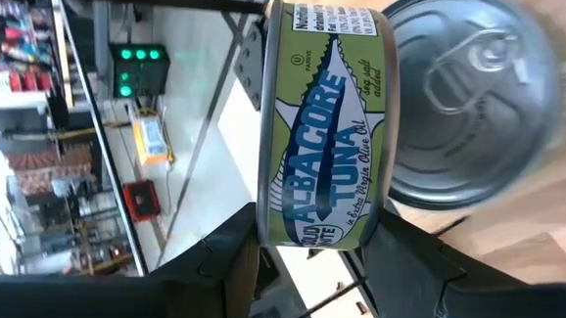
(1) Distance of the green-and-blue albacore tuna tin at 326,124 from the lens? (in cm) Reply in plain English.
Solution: The range from the camera to the green-and-blue albacore tuna tin at 326,124 is 8 cm.
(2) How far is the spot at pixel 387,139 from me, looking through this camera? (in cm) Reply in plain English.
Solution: Relative to the camera, the spot at pixel 387,139 sits at a depth of 8 cm.
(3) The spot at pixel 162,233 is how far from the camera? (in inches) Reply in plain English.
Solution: Measured from the camera, the spot at pixel 162,233 is 165 in away.
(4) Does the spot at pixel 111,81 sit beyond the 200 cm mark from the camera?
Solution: Yes
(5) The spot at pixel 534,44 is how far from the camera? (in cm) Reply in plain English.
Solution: Measured from the camera, the spot at pixel 534,44 is 10 cm away.
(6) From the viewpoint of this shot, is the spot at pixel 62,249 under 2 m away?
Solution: No
